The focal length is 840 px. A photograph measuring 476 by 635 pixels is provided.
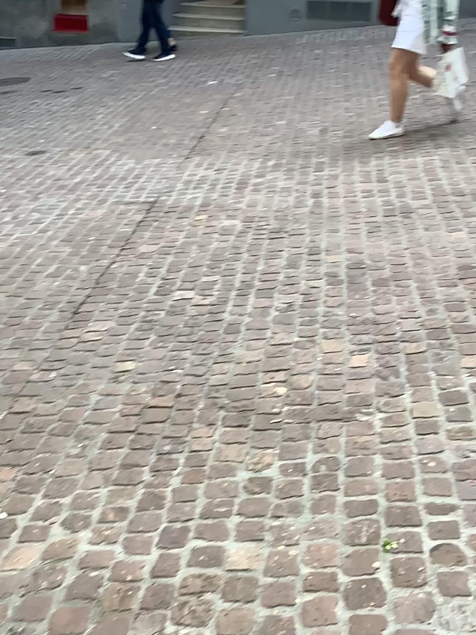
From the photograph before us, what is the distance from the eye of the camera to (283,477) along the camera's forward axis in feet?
8.24

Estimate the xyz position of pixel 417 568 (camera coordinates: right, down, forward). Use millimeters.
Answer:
(450, 631, 2048)

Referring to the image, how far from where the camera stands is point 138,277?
14.2 feet

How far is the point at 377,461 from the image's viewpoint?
2513 millimetres

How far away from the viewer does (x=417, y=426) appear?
266cm

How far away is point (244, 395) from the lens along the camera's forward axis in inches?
119

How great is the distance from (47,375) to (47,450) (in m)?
0.59

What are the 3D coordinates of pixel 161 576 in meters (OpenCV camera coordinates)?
(-0.20, 0.68, 2.16)

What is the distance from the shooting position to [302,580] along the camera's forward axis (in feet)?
6.80

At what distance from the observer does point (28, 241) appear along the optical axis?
198 inches

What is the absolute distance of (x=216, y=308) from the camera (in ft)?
12.5

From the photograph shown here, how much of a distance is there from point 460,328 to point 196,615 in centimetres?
177

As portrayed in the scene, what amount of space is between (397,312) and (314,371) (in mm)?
605

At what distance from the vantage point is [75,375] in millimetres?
3343

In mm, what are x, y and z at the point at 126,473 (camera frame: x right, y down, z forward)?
(-354, 495, 2644)
